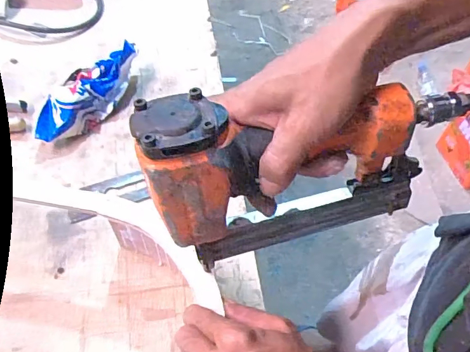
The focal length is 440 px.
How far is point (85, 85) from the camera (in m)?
0.569
